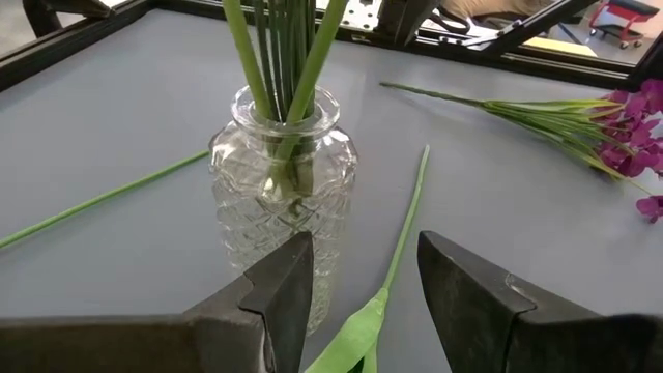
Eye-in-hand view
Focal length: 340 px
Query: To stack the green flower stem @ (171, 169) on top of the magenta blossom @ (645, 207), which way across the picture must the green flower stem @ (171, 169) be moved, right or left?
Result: right
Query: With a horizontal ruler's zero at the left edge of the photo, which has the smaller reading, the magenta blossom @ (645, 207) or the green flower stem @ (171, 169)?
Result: the green flower stem
